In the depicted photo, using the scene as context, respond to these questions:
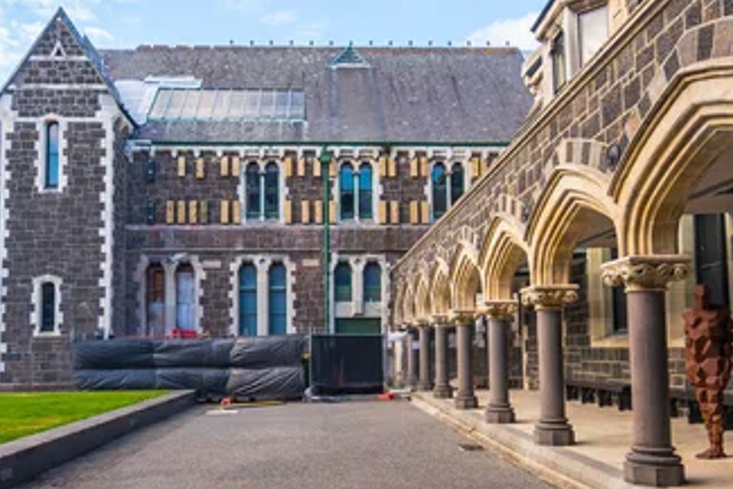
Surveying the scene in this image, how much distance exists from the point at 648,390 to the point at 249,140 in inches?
917

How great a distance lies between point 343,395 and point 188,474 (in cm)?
1191

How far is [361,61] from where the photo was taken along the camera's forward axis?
109 feet

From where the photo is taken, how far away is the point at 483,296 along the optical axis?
11.0 metres

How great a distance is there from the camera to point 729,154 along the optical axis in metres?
6.26

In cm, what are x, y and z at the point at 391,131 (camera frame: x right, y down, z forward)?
(99, -446, 2869)

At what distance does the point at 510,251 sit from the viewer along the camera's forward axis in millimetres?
10384

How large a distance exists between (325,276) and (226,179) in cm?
532

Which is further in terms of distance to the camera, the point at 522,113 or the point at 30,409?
the point at 522,113

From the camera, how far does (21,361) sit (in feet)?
74.5

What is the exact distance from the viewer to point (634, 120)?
6.07 meters

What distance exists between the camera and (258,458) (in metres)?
8.68

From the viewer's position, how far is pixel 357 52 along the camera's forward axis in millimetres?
33940

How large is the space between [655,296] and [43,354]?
21.5m

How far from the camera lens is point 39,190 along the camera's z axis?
943 inches

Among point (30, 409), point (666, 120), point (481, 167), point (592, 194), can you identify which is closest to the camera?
point (666, 120)

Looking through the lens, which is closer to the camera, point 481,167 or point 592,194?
point 592,194

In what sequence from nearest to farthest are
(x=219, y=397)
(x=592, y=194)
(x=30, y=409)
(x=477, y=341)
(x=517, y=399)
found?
1. (x=592, y=194)
2. (x=30, y=409)
3. (x=517, y=399)
4. (x=219, y=397)
5. (x=477, y=341)

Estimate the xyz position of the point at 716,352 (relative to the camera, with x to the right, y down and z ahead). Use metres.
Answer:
(3.45, 1.08, 6.90)

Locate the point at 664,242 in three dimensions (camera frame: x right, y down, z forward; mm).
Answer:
(2557, -6, 6083)

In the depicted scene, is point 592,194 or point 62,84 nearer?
point 592,194

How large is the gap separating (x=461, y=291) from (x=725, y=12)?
345 inches

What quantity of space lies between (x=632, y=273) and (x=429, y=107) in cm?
2510
